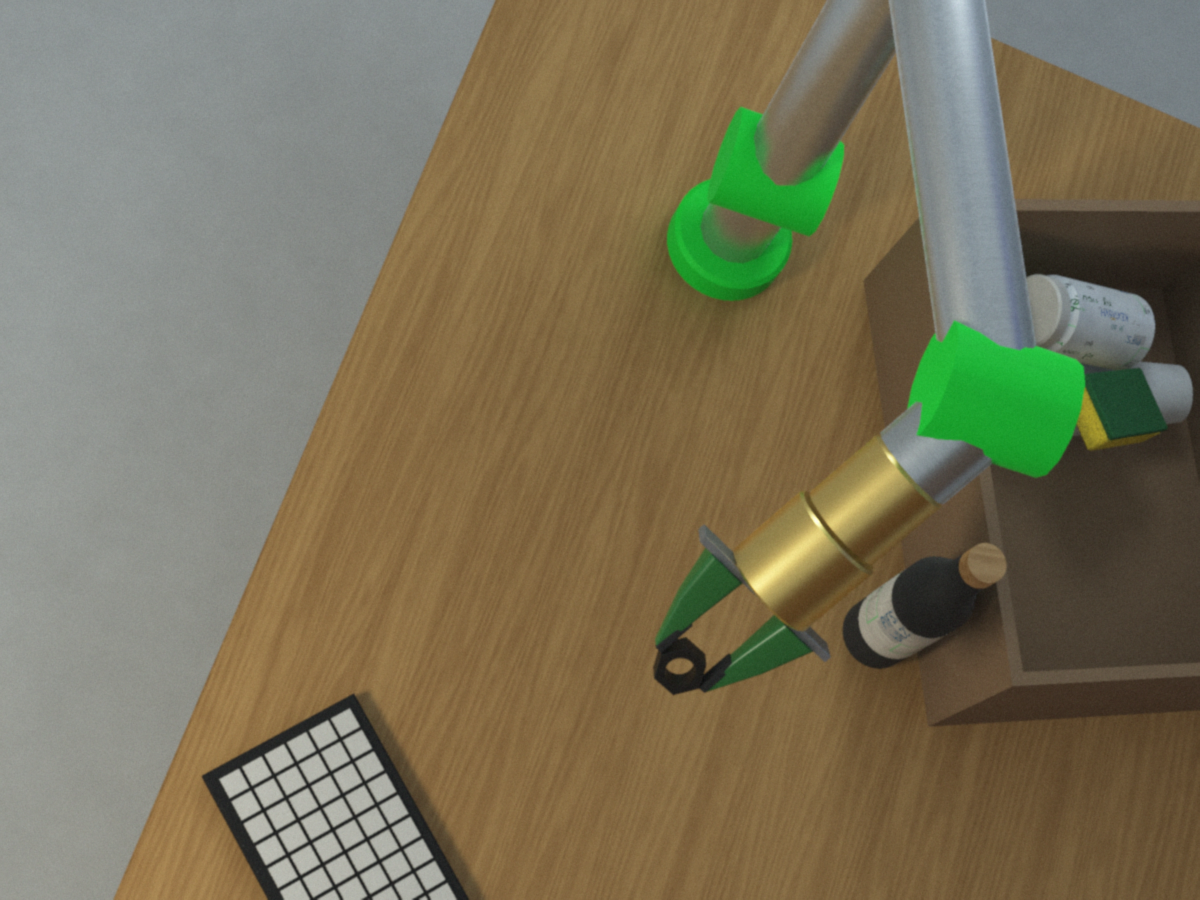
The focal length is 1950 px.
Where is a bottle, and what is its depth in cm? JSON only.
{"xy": [919, 606], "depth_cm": 148.8}
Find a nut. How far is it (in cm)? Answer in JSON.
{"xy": [684, 679], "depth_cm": 133.6}
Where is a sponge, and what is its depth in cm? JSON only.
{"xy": [1118, 410], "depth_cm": 160.7}
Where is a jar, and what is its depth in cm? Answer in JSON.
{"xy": [1090, 321], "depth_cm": 160.0}
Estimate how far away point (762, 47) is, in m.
1.791
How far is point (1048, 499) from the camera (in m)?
1.707
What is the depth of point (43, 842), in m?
2.031
